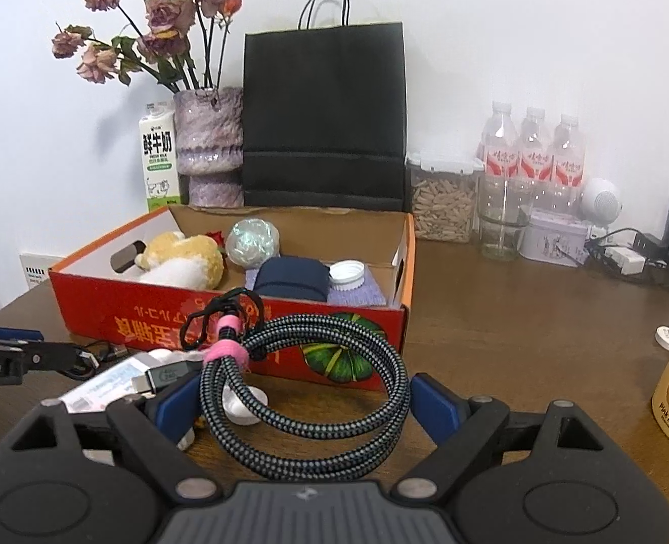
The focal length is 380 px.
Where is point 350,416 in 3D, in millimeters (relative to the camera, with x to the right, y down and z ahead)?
(12, 97, 242)

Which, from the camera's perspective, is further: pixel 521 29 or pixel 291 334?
pixel 521 29

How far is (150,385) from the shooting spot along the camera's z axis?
169mm

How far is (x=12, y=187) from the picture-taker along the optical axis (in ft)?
2.937

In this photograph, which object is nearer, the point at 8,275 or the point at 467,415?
the point at 467,415

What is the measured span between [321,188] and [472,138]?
0.279 m

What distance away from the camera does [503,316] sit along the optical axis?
36.4 cm

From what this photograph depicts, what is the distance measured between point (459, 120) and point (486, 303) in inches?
14.03

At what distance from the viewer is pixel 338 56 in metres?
0.487

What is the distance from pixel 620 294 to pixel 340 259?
0.397m

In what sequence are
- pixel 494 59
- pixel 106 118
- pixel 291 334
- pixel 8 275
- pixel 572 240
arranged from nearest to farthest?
pixel 291 334 → pixel 572 240 → pixel 494 59 → pixel 106 118 → pixel 8 275

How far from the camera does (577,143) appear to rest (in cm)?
51.1

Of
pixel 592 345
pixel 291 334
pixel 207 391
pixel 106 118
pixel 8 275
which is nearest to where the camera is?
pixel 207 391

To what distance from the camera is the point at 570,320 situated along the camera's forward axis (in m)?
0.354

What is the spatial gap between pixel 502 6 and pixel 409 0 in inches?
6.41

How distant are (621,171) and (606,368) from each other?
470 millimetres

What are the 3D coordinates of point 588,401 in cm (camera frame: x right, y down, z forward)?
(20.8, 10.1, 24.0)

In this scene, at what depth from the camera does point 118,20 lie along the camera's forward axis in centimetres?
62.0

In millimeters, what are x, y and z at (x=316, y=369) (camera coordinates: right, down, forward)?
(-13, 70, 264)

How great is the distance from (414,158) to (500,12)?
328 millimetres

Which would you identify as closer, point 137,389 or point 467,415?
point 467,415

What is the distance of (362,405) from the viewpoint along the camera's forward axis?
0.251 m

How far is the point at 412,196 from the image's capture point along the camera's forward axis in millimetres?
554
